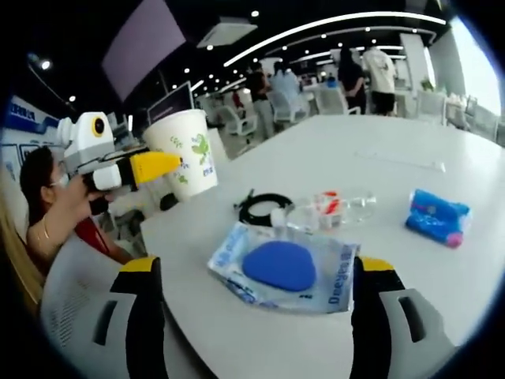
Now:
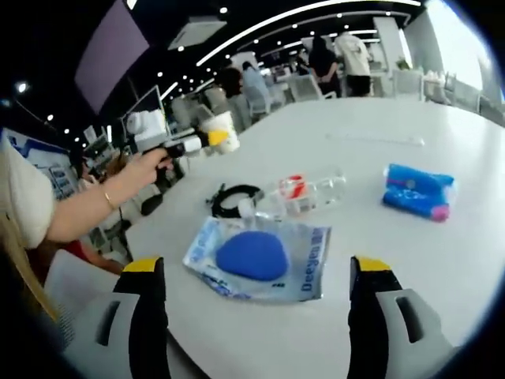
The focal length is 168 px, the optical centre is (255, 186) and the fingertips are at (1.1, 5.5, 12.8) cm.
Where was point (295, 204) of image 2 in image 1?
[328, 219]
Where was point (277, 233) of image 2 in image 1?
[307, 245]
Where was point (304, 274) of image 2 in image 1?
[332, 287]
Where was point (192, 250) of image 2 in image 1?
[219, 254]
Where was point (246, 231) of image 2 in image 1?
[276, 241]
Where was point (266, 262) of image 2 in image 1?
[295, 273]
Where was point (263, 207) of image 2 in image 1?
[295, 218]
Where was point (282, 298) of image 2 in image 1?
[309, 309]
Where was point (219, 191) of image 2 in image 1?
[248, 197]
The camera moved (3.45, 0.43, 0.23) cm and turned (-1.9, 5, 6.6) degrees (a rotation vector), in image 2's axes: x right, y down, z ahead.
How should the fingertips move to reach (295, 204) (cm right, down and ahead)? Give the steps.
Same point in image 1: (328, 219)
Lens distortion: too large to triangulate
Depth by eye ≈ 23.8 cm
Right of the camera = (x − centre x) × depth / focal length = (295 − 255) × 23.8 / 168 = 5.7 cm
Down from the camera = (y − centre y) × depth / focal length = (204 − 186) × 23.8 / 168 = 2.6 cm
From the fingertips = (right, down, depth) − fingertips = (5.7, 2.6, 23.8) − (1.1, 5.5, 12.8) = (4.6, -2.9, 11.0) cm
Would closing now pinch that exact spot? no
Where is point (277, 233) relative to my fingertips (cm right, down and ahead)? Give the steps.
Same point in image 1: (307, 245)
Lens distortion: too large to triangulate
Depth by eye ≈ 23.4 cm
Right of the camera ≈ 3.1 cm
Down from the camera ≈ 6.7 cm
From the fingertips = (right, down, depth) − fingertips = (3.1, 6.7, 23.4) − (1.1, 5.5, 12.8) = (2.0, 1.2, 10.6) cm
Would closing now pinch that exact spot? no
